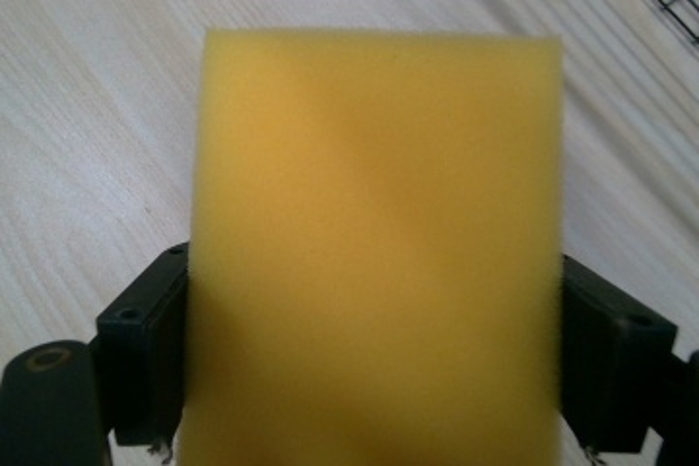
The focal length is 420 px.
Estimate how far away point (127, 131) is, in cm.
13.4
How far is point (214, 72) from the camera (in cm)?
7.7
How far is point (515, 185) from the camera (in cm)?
7.5
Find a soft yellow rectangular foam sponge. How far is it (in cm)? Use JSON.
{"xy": [377, 253], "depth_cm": 7.5}
